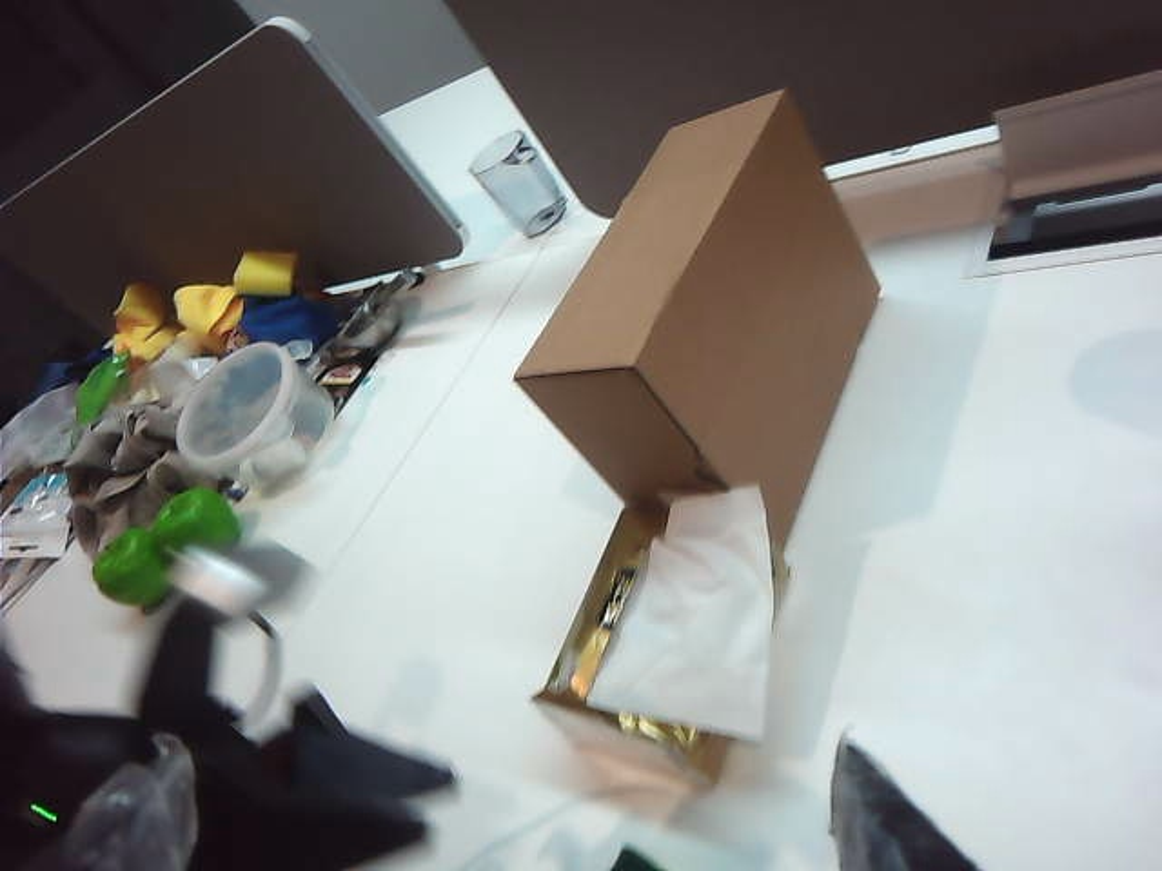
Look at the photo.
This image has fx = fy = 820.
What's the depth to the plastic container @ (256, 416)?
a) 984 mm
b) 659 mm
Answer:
a) 984 mm
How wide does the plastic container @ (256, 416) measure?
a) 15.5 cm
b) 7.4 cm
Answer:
a) 15.5 cm
